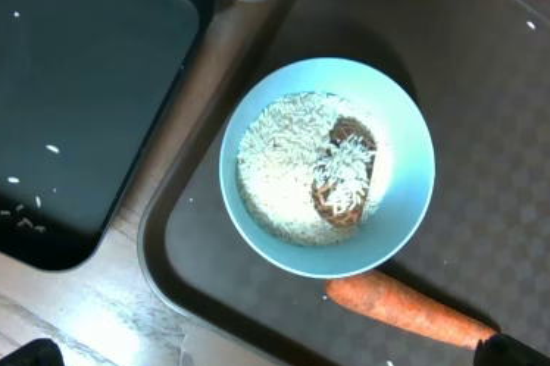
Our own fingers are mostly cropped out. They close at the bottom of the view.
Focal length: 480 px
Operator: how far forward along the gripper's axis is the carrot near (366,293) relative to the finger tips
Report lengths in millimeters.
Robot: 159 mm
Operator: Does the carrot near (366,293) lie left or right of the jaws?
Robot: right
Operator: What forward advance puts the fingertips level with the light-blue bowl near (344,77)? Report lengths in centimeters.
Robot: 21.0 cm
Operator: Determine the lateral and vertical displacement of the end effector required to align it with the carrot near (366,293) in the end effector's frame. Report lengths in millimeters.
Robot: right 57 mm, down 106 mm
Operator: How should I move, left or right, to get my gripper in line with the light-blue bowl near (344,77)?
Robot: right
